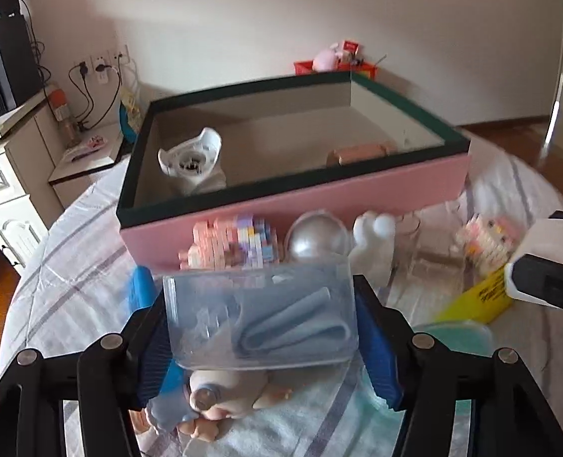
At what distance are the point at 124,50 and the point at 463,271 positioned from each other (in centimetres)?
137.8

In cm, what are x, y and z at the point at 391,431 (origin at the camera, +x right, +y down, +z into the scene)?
(5.5, 10.1, 12.2)

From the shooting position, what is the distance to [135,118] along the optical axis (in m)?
1.104

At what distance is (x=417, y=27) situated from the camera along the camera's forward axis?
1.305 meters

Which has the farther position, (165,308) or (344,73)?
(344,73)

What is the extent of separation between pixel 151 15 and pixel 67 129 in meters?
0.599

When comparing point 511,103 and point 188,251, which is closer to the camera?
point 188,251

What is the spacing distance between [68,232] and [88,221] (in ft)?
0.075

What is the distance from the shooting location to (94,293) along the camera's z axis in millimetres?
193

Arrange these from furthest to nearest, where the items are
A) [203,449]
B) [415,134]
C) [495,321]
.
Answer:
[415,134], [495,321], [203,449]

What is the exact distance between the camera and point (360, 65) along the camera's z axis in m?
1.220

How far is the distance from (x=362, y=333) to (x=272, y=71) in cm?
140.7

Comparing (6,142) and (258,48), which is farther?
(258,48)

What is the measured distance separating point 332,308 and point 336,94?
372 mm

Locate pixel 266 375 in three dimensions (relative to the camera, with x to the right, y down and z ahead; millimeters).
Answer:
(-6, 71, 136)

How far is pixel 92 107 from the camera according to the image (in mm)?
1098

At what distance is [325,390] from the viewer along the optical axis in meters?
0.144

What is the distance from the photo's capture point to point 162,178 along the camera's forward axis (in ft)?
0.913

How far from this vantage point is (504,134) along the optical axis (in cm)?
194.7

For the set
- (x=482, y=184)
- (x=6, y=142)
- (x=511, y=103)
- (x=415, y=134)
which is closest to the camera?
(x=482, y=184)

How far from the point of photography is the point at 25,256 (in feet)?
2.944

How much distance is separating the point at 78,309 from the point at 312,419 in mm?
171

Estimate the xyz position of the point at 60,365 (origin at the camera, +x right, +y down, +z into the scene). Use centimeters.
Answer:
(-5.8, 3.9, 6.2)
